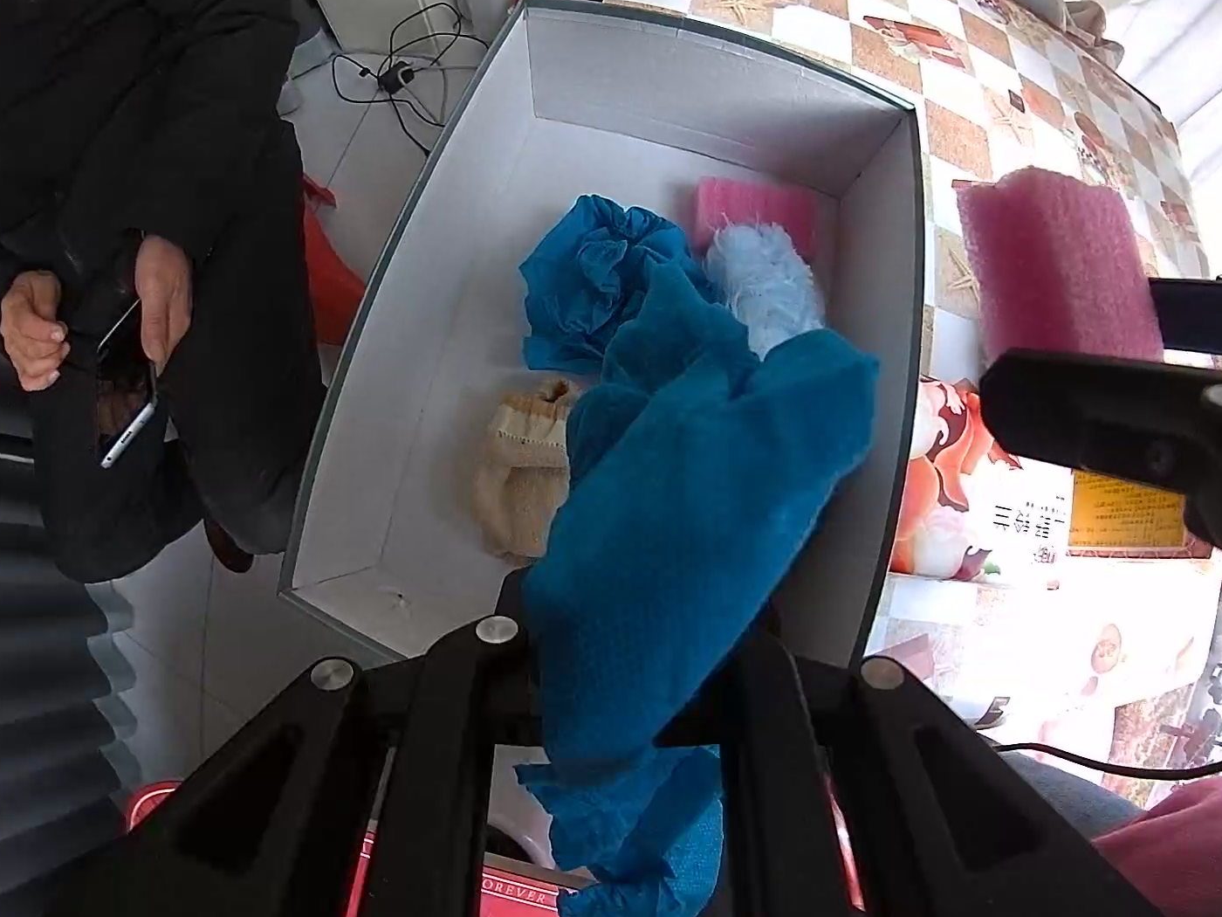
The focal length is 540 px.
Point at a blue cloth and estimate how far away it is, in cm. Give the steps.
Location: (583, 276)
Opposite edges: (529, 321), (677, 227)
Size in pixels = sqrt((677 - 529)**2 + (321 - 227)**2) = 175 px
Physical size ~ 8.3 cm
Depth = focal length * physical size / size in pixels = 540 * 8.3 / 175 = 25.6 cm
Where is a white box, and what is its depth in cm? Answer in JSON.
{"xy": [622, 103], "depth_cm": 27.6}
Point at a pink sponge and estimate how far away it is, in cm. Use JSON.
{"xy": [724, 202], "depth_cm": 27.4}
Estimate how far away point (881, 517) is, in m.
0.171
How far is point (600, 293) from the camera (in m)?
0.238
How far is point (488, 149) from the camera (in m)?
0.244
